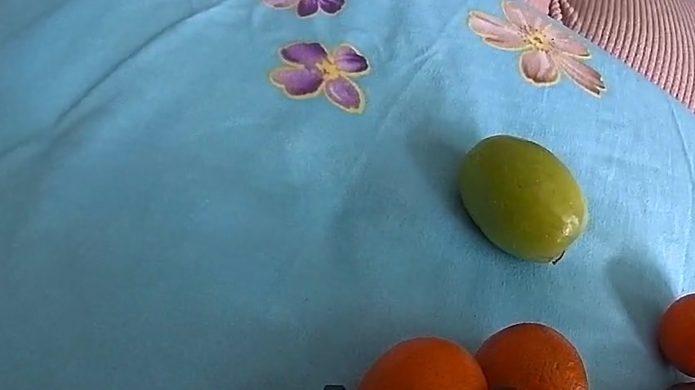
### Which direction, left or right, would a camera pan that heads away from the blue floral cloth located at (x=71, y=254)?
right

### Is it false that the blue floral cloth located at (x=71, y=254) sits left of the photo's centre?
no

